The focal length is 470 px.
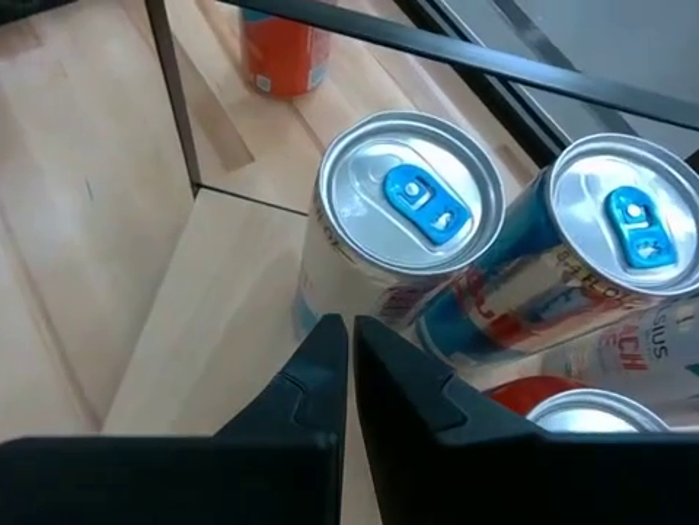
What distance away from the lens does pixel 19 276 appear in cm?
27.8

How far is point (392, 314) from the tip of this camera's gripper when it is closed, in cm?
5.3

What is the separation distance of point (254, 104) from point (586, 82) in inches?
10.01

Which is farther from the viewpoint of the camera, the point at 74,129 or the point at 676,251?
the point at 74,129

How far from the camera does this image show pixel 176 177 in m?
0.321

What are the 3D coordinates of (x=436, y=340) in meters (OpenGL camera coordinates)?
(0.041, -0.037, -0.232)

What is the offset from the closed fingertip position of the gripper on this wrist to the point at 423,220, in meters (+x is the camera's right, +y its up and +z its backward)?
(0.017, 0.029, -0.019)

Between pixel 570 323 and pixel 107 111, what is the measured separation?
329 mm

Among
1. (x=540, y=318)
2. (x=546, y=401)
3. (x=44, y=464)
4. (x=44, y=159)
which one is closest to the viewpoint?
(x=44, y=464)

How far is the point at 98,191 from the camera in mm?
308

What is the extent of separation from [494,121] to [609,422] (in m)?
0.299

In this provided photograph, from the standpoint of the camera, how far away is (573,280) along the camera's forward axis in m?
0.142

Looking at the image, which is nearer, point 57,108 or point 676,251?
point 676,251

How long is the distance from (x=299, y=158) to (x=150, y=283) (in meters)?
0.136

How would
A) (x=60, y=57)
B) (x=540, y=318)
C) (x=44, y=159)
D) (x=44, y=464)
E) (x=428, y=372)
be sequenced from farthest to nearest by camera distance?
(x=60, y=57) > (x=44, y=159) > (x=540, y=318) > (x=428, y=372) > (x=44, y=464)

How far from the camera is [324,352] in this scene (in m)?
0.084

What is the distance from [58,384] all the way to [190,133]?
163 millimetres

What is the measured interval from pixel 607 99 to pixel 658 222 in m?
0.043

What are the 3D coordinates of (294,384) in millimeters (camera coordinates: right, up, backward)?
(-8, -18, -71)

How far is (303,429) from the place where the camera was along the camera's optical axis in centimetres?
5.9

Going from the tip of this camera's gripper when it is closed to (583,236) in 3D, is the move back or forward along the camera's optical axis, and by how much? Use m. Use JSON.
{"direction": "forward", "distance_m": 0.026}

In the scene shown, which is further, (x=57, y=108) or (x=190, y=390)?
(x=57, y=108)

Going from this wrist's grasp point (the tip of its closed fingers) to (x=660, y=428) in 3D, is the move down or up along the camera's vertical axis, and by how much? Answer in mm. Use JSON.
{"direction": "down", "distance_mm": 25}

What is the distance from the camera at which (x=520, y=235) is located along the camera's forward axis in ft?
0.494

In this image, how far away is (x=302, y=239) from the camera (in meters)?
0.268

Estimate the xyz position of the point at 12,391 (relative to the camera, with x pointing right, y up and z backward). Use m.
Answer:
(-0.192, -0.074, -0.254)

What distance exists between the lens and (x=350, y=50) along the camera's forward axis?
1.274 feet
